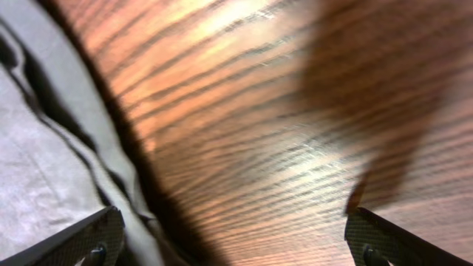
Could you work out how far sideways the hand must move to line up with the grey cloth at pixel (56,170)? Left 8.9 centimetres
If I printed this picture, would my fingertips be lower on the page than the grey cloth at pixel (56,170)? Yes
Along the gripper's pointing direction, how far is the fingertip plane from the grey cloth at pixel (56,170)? 2.7 centimetres
